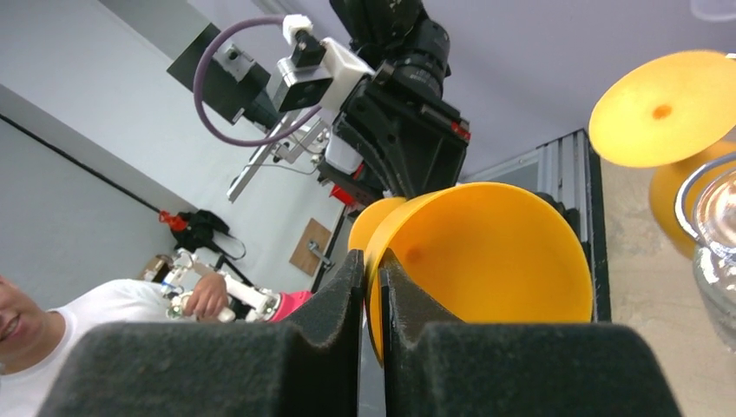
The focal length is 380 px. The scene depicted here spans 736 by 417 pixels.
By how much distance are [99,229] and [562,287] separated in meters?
2.800

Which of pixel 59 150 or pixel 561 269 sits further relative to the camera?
pixel 59 150

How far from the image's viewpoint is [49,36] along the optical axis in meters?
2.189

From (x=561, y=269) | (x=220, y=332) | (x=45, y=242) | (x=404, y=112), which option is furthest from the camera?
(x=45, y=242)

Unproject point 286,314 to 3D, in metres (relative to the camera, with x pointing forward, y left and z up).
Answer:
(1.065, 0.250, -0.280)

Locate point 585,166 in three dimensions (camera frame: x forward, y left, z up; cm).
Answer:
(67.9, -38.2, 8.8)

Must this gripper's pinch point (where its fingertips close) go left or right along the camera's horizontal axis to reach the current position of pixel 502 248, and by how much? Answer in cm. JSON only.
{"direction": "right", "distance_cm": 5.5}

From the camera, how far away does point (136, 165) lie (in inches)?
91.64

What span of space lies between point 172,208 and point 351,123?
2.612m

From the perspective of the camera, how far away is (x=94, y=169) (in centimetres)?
237.6

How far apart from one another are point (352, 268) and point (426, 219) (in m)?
0.057

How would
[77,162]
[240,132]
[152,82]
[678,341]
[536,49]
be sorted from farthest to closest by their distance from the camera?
1. [240,132]
2. [152,82]
3. [77,162]
4. [536,49]
5. [678,341]

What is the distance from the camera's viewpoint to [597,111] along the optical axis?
0.242 m

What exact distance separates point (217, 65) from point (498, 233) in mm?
1153

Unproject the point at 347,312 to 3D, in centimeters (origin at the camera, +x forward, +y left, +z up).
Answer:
(8.4, 0.6, -2.2)

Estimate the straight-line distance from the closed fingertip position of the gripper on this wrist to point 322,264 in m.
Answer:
2.920

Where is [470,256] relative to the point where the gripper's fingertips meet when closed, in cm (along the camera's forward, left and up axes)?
(1.6, -4.4, -0.3)

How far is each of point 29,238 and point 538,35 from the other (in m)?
2.670

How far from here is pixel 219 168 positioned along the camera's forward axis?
266.5 cm

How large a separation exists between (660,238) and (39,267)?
9.021ft

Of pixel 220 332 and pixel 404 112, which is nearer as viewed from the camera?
pixel 220 332

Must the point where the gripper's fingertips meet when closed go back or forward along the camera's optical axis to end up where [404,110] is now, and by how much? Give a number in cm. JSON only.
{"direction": "forward", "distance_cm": 14.0}

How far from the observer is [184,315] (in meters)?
0.942

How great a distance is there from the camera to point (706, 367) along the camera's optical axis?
399mm

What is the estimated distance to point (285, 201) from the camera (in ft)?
9.706

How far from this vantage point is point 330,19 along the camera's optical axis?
0.711m

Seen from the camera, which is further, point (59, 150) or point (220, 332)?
point (59, 150)
